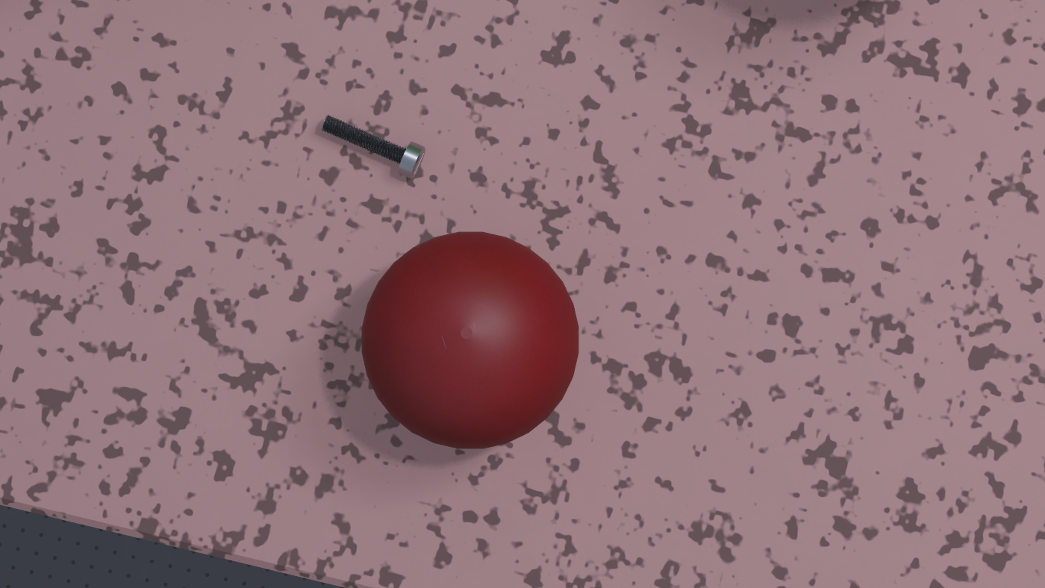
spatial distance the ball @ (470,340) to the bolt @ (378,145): 3.2 in
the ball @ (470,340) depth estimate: 19.8 in
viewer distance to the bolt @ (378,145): 22.0 in
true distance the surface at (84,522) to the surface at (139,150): 4.1 in
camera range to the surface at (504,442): 20.7 in
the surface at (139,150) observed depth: 22.3 in
